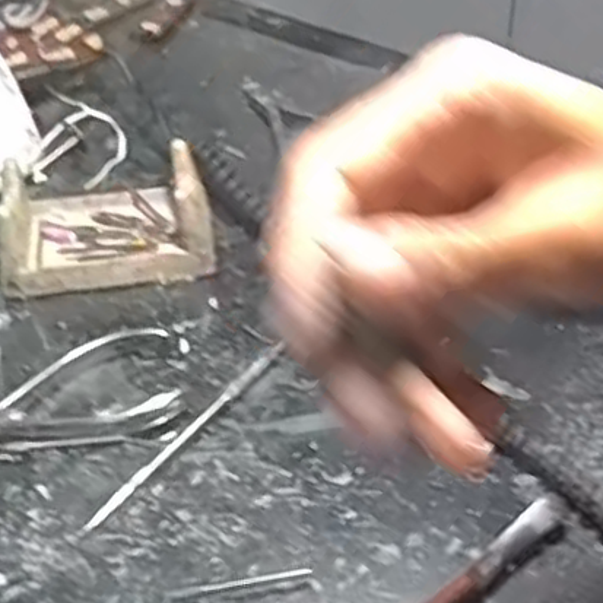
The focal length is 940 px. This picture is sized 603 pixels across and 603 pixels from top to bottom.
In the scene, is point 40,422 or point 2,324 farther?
point 2,324

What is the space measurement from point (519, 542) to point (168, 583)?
12.7 centimetres

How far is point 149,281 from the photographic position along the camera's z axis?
450 millimetres

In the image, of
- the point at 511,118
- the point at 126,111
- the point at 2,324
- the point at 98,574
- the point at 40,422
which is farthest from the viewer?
the point at 126,111

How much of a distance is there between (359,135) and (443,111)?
0.02 meters

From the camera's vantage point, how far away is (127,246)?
1.514ft

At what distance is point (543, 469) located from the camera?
359mm

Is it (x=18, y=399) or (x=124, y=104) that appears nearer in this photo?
(x=18, y=399)

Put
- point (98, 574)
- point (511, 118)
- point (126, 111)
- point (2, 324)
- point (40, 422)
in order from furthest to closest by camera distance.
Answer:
point (126, 111), point (2, 324), point (40, 422), point (98, 574), point (511, 118)

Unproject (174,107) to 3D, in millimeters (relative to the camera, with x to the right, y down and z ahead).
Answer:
(-77, -117, 582)

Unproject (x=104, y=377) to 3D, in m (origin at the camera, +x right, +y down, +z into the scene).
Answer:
(-0.085, 0.033, 0.412)

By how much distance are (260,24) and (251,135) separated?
0.493 feet

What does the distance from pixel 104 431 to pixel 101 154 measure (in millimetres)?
216

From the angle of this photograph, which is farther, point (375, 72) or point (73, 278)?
point (375, 72)

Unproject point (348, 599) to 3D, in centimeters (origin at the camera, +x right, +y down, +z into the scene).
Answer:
(1.6, 10.6, 32.6)

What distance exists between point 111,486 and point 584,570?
0.601 ft

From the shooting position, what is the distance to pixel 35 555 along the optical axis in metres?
0.34

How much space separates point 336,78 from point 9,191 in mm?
226

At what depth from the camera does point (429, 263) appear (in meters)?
0.18

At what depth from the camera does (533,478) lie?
1.189ft

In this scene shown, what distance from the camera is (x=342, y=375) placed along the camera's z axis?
182 millimetres

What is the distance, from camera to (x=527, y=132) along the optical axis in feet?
0.64

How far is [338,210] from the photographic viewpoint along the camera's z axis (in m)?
0.19
